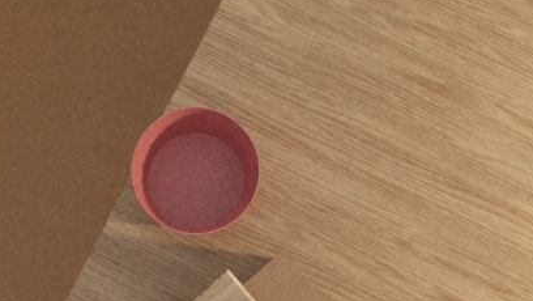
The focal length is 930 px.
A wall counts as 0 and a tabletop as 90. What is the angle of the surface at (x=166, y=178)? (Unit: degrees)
Approx. 90°.
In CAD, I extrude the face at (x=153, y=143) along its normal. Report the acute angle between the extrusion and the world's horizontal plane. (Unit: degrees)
Approx. 10°.
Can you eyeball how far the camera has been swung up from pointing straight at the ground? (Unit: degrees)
Approx. 11°.
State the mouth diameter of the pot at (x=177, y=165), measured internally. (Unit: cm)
Approx. 12.5 cm.
